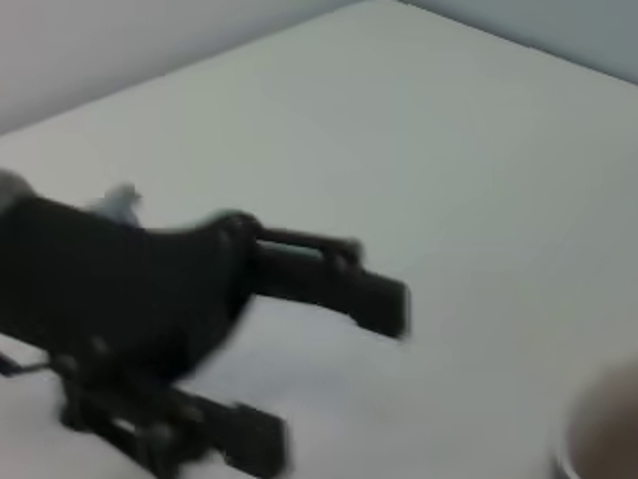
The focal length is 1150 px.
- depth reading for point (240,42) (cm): 93
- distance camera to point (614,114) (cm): 67
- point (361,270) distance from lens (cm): 39
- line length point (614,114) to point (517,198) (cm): 11
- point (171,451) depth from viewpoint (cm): 35
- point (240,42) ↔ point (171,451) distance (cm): 61
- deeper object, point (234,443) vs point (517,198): point (517,198)
